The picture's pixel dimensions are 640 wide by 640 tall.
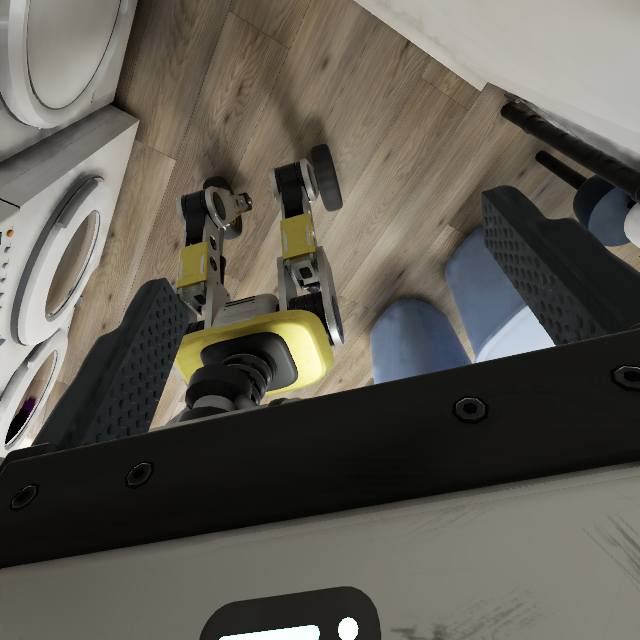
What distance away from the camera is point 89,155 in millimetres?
1045

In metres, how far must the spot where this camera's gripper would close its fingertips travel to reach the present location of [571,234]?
0.08

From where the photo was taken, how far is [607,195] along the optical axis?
1038 millimetres

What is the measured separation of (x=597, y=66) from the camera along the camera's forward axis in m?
0.39

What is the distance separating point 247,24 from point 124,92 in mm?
432

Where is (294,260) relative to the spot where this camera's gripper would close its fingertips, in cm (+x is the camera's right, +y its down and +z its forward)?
(-5.3, -10.0, 71.7)

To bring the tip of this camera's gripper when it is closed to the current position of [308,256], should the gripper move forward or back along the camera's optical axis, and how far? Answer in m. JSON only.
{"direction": "forward", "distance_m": 0.713}

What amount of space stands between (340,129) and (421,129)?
0.27 metres

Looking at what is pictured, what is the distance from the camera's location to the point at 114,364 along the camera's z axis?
11.7 cm

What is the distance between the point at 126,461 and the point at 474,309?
143.3 centimetres

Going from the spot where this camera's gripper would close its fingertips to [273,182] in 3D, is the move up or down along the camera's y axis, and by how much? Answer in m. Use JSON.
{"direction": "up", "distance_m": 0.297}

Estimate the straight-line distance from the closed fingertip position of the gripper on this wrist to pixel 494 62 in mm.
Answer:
870

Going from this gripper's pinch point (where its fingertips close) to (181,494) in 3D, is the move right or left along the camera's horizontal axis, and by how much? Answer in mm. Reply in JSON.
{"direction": "left", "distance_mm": 21}

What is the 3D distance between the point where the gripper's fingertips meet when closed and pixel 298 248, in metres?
0.73

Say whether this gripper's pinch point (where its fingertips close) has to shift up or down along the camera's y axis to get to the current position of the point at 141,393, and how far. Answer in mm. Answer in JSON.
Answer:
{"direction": "down", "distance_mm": 42}

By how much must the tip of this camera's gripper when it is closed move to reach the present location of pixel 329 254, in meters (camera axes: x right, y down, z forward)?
(0.036, -0.235, 1.519)

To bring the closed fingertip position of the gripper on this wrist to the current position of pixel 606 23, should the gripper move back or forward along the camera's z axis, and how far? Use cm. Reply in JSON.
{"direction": "forward", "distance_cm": 13.4}

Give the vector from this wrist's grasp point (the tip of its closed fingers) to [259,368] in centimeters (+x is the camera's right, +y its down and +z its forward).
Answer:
(-10.8, 10.7, 60.4)

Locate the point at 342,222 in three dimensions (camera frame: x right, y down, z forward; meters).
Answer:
(0.084, -0.363, 1.591)

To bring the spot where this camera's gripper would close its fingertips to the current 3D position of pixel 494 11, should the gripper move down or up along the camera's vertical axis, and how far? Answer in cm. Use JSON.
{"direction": "up", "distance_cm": 30.3}
